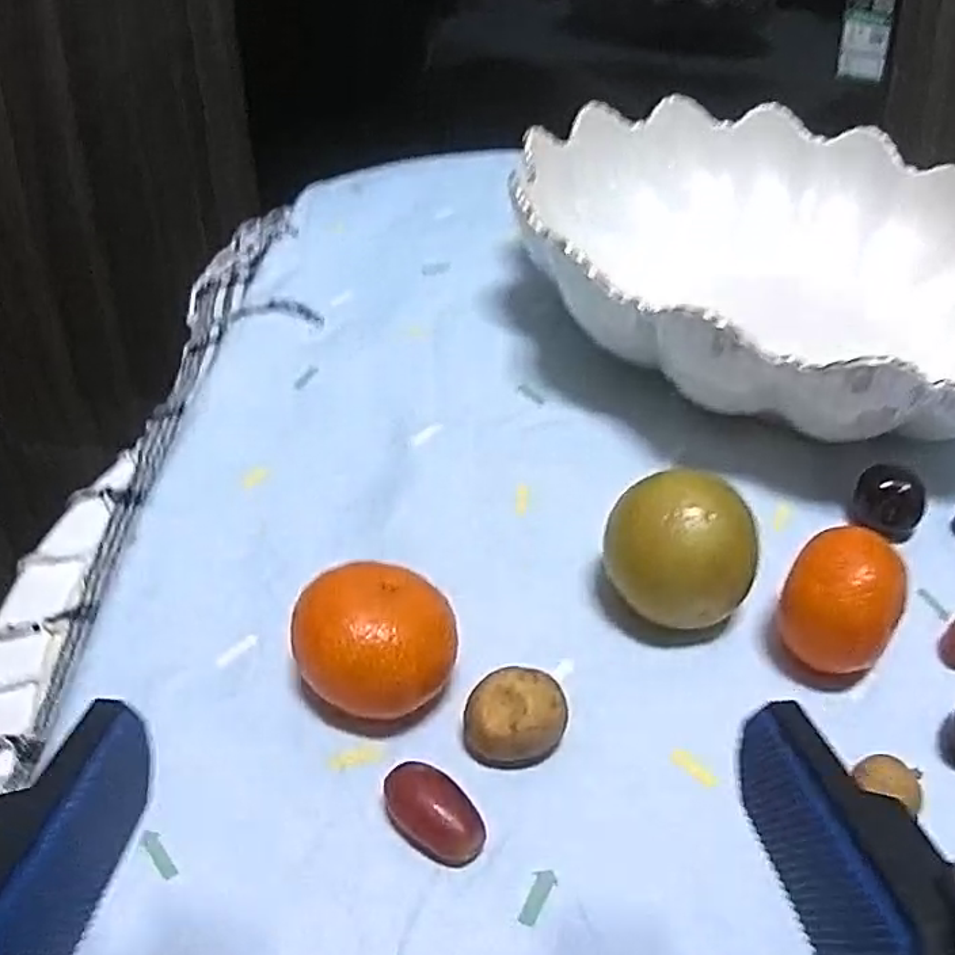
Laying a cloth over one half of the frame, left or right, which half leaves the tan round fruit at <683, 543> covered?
Right

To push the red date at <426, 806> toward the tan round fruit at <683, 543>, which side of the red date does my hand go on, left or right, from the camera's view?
Left

